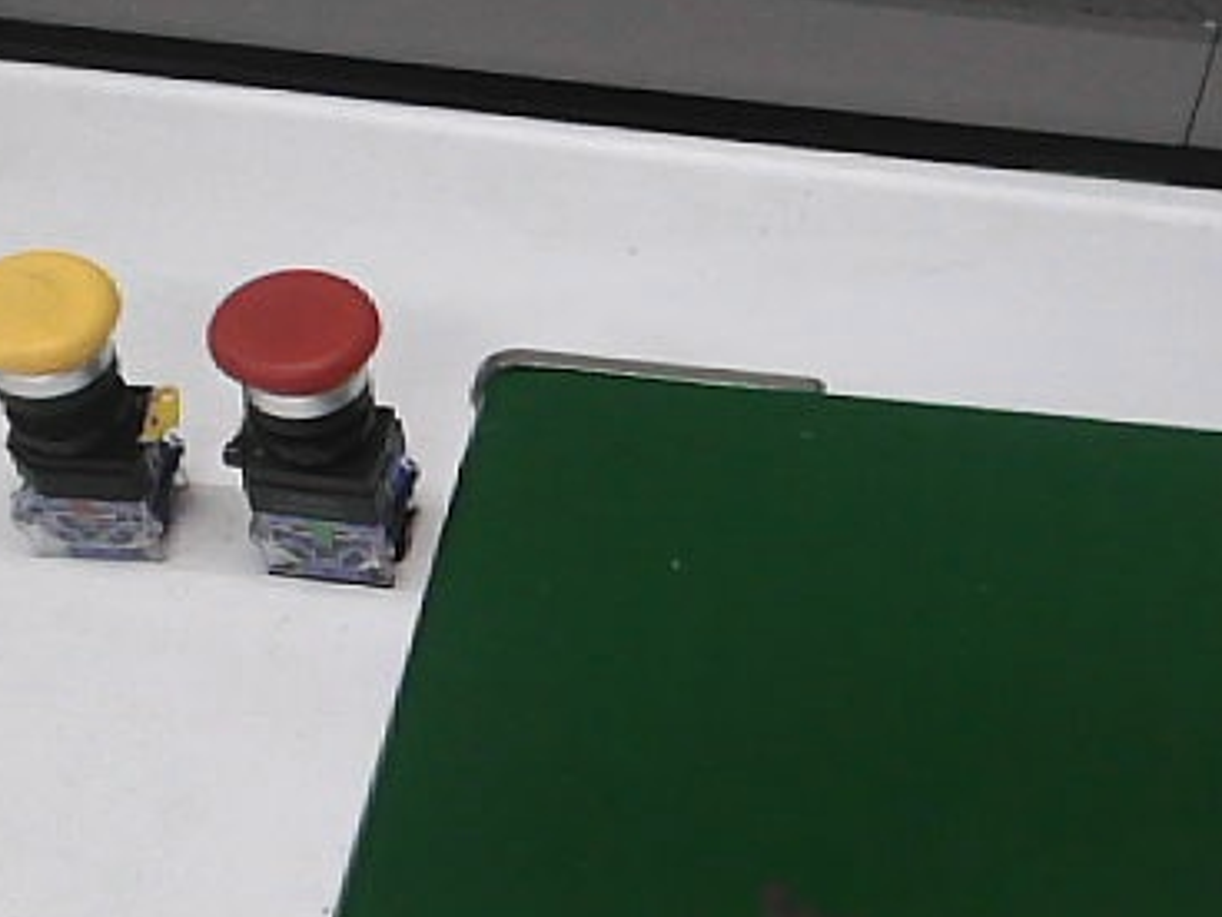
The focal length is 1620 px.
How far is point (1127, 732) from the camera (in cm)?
31.8
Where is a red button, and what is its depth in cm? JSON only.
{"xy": [293, 333], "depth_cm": 36.8}
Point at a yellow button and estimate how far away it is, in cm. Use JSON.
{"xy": [34, 310], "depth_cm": 37.0}
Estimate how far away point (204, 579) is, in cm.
42.0
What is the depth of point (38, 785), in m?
0.380
